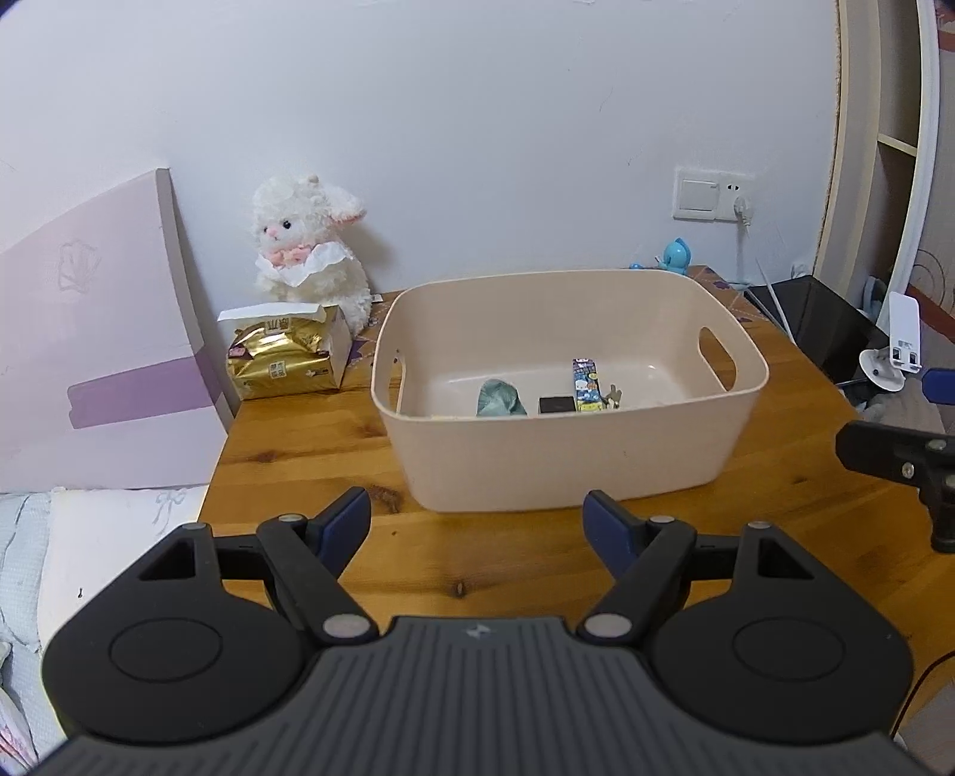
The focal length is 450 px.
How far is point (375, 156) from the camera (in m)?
0.551
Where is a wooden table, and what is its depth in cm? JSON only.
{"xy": [478, 567], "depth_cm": 31.6}
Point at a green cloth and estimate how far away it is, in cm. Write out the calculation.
Location: (500, 399)
Opposite edges: (478, 398), (520, 398)
Size in the image = 520 - 478 = 42 px
True size ≈ 3.6 cm
Distance = focal length · true size / size in the image = 450 · 3.6 / 42 = 38.6 cm
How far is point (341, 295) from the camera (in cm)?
55.3
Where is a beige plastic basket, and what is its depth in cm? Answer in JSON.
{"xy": [561, 466], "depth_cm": 29.9}
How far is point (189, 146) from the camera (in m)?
0.479
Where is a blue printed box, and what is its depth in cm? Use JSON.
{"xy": [587, 376], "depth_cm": 43.9}
